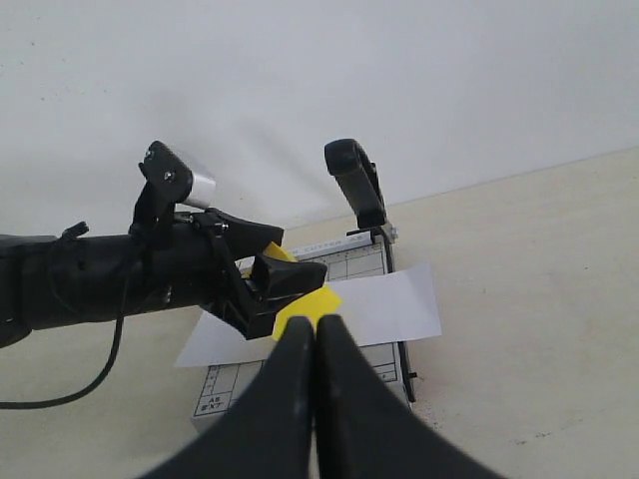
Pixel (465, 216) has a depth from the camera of 610 millimetres.
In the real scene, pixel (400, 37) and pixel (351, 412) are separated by 558 millimetres, point to point.
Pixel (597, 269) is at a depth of 457 millimetres.
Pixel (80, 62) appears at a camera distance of 619 millimetres.
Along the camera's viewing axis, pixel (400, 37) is 572 millimetres out.
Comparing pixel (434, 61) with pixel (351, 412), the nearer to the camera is pixel (351, 412).
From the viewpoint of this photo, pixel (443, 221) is 615 millimetres away.
